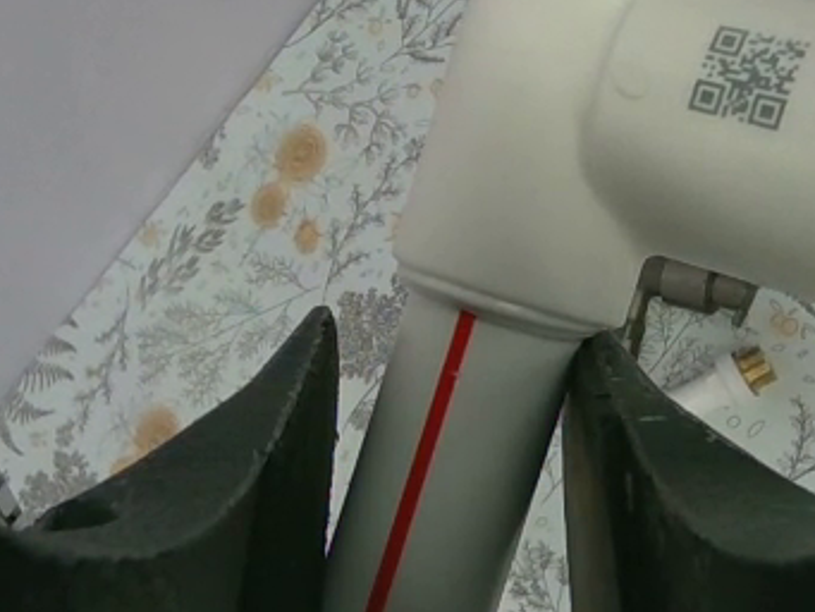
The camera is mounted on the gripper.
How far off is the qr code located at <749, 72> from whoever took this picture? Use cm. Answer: About 10.5cm.
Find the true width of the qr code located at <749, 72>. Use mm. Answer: About 10mm.
